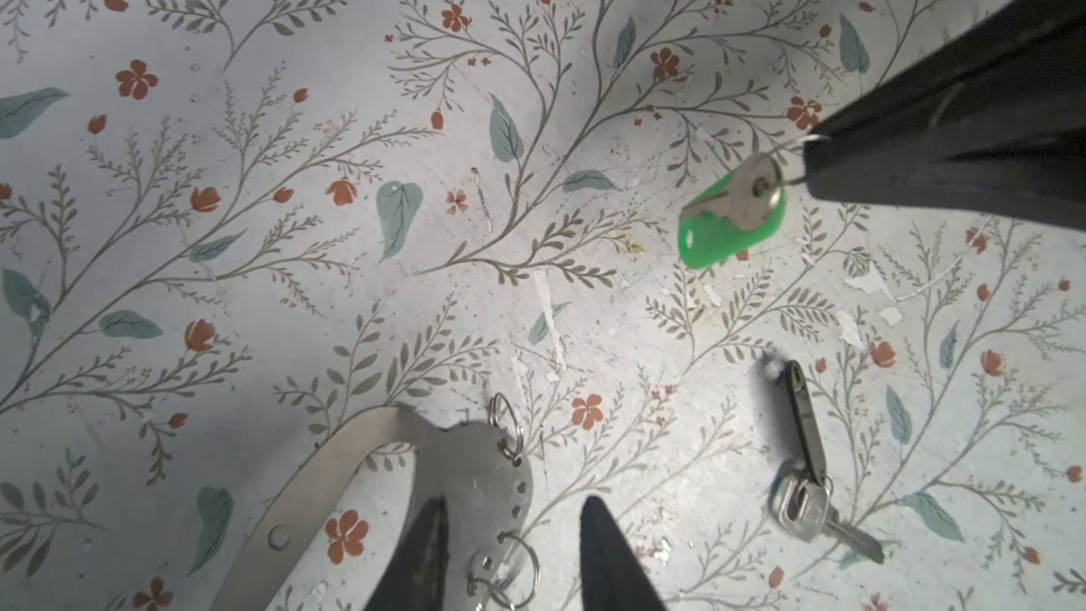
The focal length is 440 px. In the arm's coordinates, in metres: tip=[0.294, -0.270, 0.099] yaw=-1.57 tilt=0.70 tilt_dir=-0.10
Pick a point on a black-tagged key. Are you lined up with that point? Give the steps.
Black-tagged key: pixel (811, 463)
Spot straight below the gripper: (489, 461)
Offset right in the image: about 0.130 m
Offset up in the image: about -0.003 m
Image right, in the arm's axes = (cos(yaw), sin(yaw)) = (cos(-1.57), sin(-1.57)) = (0.001, -1.000)
Image up, in the arm's axes = (-sin(yaw), cos(yaw)) = (1.000, 0.001)
Move = offset right * image right + offset up * image up = 0.130 * (0.001, -1.000) + (-0.003) * (1.000, 0.001) = (-0.003, -0.130) m
New position = tip + move = (0.294, -0.270) + (-0.003, -0.130) = (0.291, -0.400) m
Distance to move = sqrt((-0.003)^2 + (-0.130)^2) = 0.130 m
Lined up (within 0.02 m)? 0.130 >= 0.02, so no
